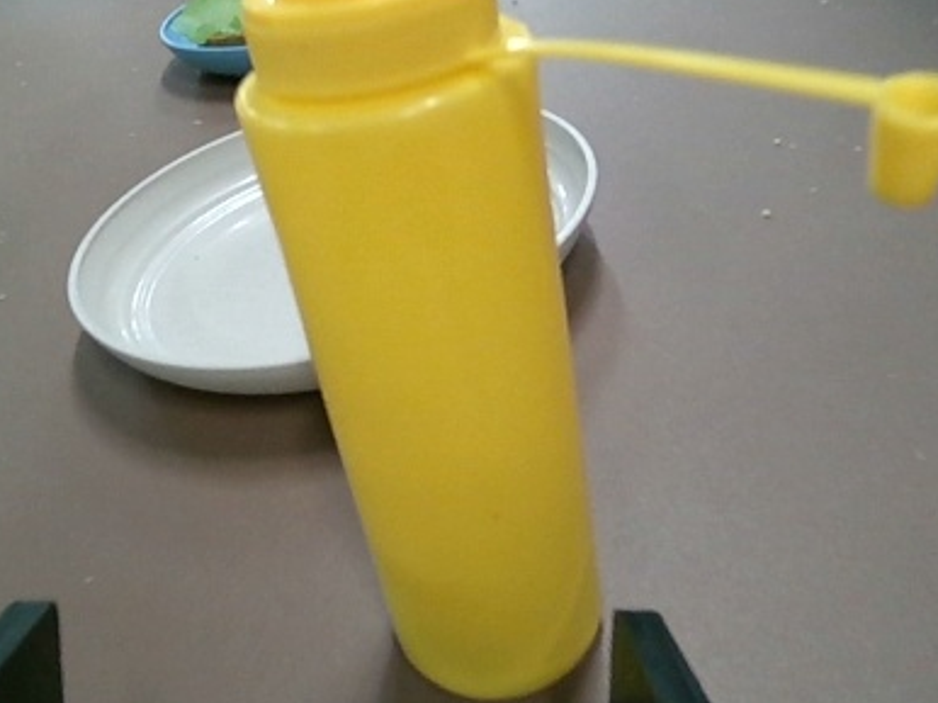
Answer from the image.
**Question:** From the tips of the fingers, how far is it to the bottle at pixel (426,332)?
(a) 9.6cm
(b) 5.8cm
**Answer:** b

